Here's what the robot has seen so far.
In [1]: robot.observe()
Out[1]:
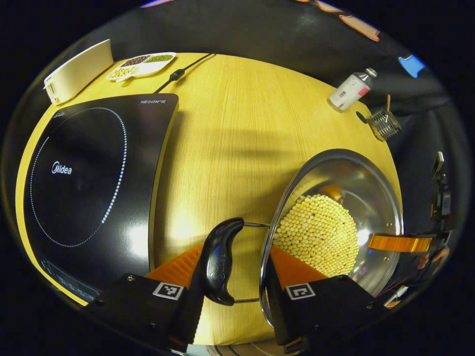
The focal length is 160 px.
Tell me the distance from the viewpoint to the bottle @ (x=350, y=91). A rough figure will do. Roughly 25 cm.
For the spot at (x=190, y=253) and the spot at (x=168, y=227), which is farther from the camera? The spot at (x=168, y=227).
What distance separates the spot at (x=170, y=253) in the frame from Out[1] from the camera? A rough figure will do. Roughly 15 cm.
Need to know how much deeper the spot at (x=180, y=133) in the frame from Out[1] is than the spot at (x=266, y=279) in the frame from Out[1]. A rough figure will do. Roughly 11 cm.
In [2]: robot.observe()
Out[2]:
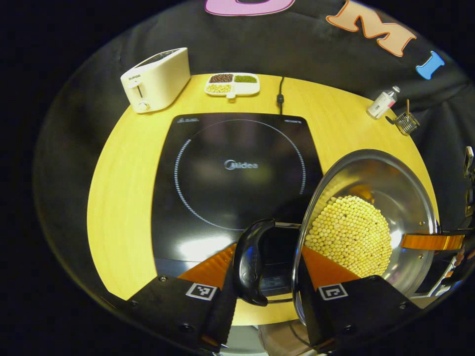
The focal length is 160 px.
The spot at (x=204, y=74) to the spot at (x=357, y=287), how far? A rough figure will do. Roughly 63 cm.
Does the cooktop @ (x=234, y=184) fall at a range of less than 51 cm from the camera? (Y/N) Y.
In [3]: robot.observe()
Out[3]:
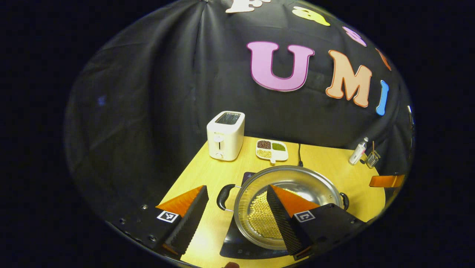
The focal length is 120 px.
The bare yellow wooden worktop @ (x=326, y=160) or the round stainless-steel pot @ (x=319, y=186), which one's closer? The round stainless-steel pot.
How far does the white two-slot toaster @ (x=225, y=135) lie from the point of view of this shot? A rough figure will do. Roughly 41 cm.
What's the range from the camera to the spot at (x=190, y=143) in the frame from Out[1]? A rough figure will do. Roughly 19 cm.
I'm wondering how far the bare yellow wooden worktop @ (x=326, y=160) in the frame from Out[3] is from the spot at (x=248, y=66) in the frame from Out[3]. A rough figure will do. Roughly 65 cm.
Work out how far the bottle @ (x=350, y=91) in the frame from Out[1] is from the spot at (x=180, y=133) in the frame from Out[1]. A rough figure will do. Roughly 39 cm.
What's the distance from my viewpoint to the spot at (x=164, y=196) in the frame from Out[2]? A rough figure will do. Roughly 22 cm.
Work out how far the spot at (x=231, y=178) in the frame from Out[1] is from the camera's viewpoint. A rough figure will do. Roughly 19 cm.
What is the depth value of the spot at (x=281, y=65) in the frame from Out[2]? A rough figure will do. Roughly 38 cm.
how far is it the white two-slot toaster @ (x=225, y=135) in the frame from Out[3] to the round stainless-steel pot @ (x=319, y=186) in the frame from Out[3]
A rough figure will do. Roughly 35 cm.
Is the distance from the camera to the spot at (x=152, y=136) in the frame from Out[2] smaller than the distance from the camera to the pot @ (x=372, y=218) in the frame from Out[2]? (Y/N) N.
